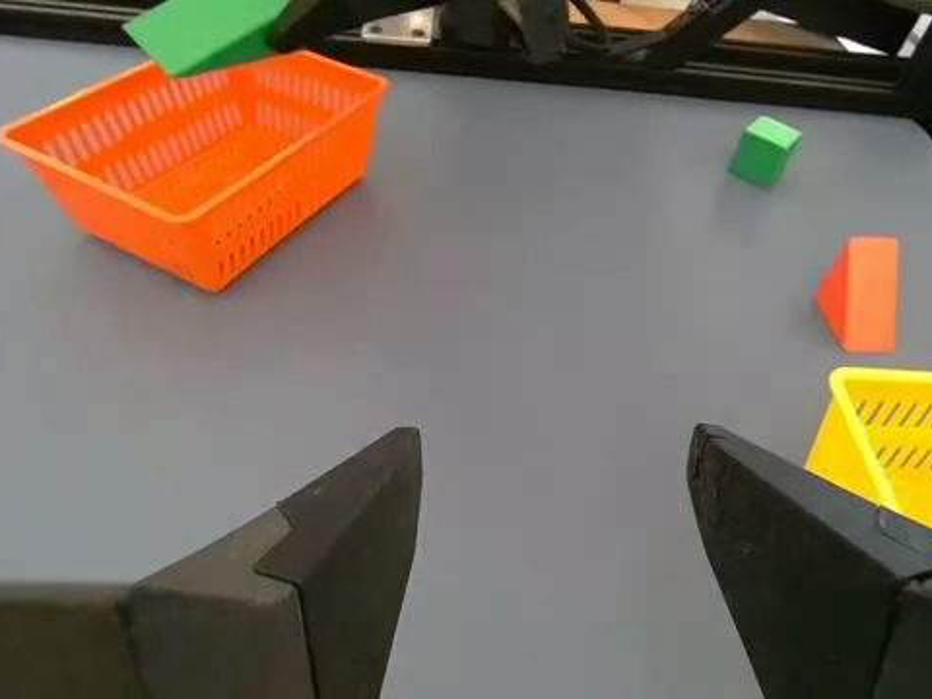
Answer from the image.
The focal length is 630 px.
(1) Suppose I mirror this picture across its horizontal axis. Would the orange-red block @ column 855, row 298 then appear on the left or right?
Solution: right
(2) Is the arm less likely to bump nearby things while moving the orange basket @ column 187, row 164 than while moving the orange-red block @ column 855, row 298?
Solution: no
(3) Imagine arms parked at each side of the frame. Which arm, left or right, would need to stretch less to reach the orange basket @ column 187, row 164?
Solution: left
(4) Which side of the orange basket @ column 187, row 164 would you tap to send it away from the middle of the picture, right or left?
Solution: right
